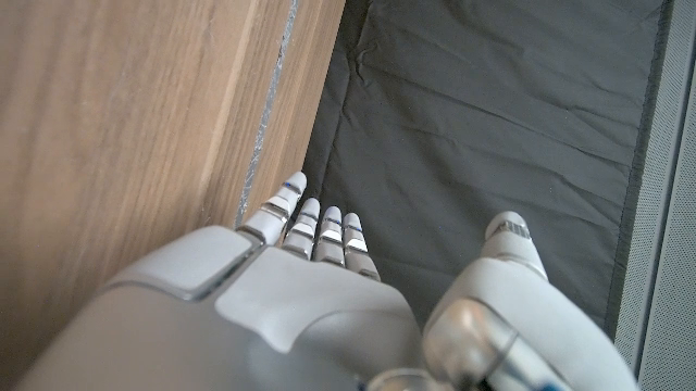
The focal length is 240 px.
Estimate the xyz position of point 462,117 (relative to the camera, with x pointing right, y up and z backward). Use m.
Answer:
(0.263, 0.190, -0.574)

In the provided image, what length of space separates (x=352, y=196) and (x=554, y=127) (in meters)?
0.53

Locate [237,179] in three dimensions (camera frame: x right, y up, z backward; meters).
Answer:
(-0.115, 0.023, -0.242)

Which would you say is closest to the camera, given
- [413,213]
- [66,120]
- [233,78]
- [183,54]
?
[66,120]

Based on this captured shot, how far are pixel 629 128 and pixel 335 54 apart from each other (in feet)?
2.50

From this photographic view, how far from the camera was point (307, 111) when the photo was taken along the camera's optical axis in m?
0.46

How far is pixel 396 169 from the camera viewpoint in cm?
56.3

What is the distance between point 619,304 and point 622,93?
19.33 inches

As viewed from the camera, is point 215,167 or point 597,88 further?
point 597,88

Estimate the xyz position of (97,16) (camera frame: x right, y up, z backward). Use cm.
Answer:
(-9.7, 6.6, -9.2)

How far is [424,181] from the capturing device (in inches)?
22.24

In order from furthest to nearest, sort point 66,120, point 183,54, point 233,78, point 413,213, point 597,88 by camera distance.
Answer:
1. point 597,88
2. point 413,213
3. point 233,78
4. point 183,54
5. point 66,120

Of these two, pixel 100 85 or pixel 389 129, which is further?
pixel 389 129

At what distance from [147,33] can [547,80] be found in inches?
31.21

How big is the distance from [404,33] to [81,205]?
652 millimetres

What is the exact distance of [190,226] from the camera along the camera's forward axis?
184 millimetres

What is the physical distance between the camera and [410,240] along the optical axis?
552 mm

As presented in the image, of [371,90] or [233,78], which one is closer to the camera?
[233,78]

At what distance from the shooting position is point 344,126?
1.842 ft

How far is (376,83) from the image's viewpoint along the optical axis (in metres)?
0.57

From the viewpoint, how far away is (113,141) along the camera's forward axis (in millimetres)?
110

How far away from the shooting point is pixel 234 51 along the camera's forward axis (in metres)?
0.18

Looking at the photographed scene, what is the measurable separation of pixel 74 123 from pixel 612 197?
909 millimetres
